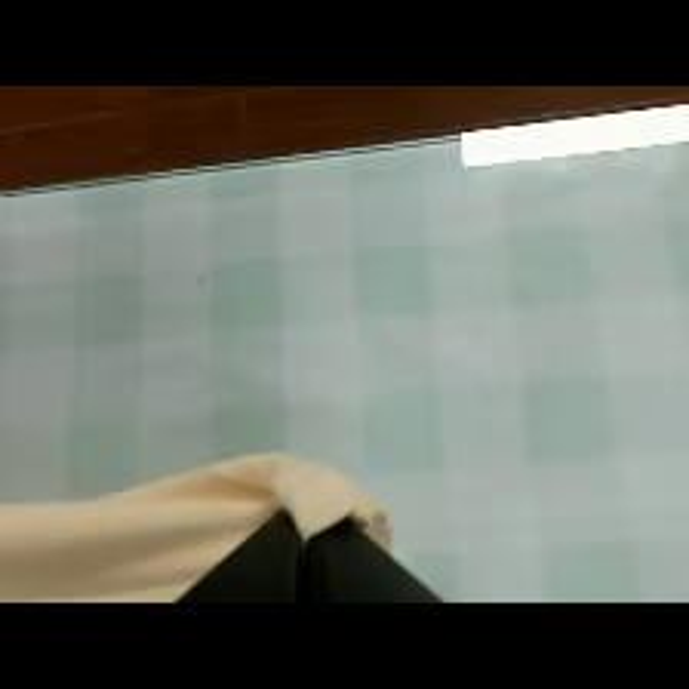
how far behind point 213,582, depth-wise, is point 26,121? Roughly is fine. Approximately 28 cm.
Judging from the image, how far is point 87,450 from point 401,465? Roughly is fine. Approximately 16 cm.
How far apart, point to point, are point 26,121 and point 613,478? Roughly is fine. Approximately 37 cm.
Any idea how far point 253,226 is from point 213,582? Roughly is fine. Approximately 28 cm.
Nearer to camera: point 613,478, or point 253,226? Point 613,478.
